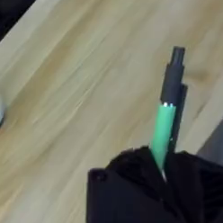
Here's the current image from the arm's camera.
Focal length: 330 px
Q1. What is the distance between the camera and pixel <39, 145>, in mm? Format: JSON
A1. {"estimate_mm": 419}

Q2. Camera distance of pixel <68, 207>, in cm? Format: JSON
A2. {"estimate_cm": 37.8}

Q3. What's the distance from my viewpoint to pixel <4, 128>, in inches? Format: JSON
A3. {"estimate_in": 17.1}

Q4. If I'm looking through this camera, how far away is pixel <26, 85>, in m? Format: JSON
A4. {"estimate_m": 0.464}

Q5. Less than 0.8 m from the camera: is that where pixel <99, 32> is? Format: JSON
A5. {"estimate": true}

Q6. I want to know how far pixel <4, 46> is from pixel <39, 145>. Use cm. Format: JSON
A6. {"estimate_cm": 18.2}

